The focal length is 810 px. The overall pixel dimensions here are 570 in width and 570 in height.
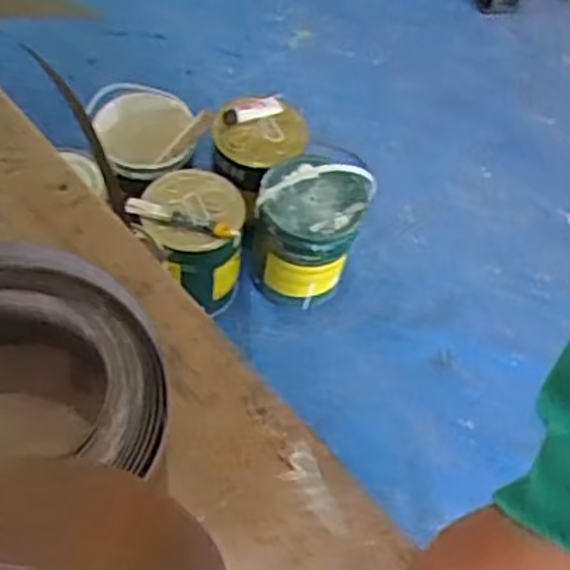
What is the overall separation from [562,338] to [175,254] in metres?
0.685

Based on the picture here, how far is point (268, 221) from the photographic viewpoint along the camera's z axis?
1.260m

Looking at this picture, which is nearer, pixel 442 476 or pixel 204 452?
pixel 204 452

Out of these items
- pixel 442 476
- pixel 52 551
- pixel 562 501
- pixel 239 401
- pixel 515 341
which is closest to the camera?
pixel 52 551

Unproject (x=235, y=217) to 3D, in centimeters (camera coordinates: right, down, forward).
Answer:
(-7.7, -10.5, 126.3)

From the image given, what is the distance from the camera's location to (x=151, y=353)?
431mm

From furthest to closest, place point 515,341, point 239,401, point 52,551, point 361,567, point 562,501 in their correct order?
point 515,341 > point 239,401 > point 361,567 > point 562,501 > point 52,551

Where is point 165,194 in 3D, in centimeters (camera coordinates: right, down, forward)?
(-18.8, -14.2, 127.1)

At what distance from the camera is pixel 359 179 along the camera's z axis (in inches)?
50.85

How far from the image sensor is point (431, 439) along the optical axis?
1.292 m

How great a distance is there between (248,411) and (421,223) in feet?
3.611

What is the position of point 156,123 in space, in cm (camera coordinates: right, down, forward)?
(-22.4, -28.2, 141.3)

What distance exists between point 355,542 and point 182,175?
94.2cm

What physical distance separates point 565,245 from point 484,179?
0.203 m

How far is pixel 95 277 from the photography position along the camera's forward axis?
1.438ft

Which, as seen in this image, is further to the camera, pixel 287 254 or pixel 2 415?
pixel 287 254

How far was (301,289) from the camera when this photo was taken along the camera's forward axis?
4.537ft

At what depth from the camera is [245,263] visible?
136.6 cm

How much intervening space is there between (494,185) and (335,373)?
53.6 centimetres

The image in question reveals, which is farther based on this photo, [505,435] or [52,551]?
[505,435]

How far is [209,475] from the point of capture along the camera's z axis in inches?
17.76

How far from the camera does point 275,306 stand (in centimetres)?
139.1

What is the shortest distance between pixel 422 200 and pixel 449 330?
279mm
